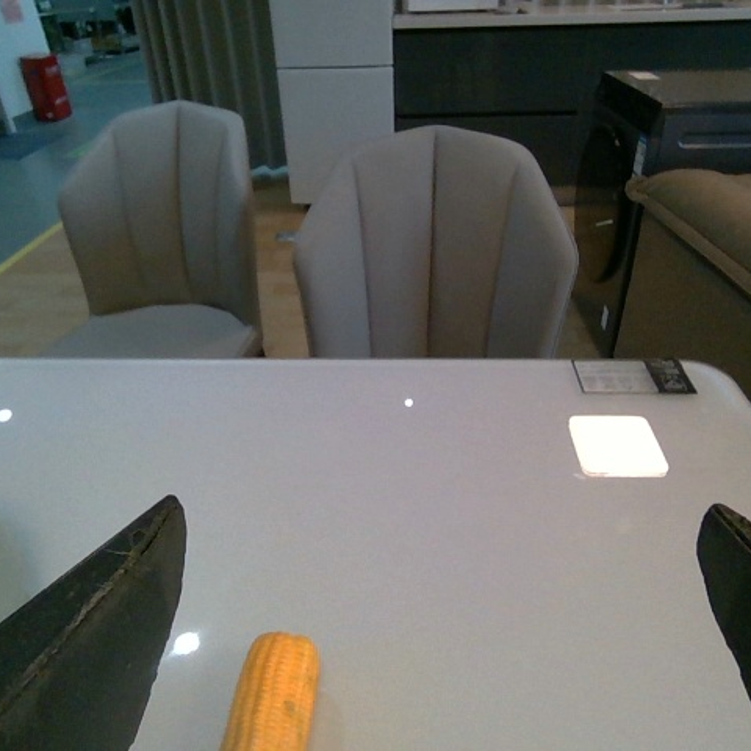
Q1. What left/right and up/down correction puts the corn at (276, 687) dead ahead of the jaws? Use millimetres. No need to be exact. Number only. Count right and down as positive.
A1. [-78, +282]

Q2. Along the approach vector, what's the offset from the TCP to the corn at (276, 687)? Use millimetres. No need to be exact. Number only.
A2. 159

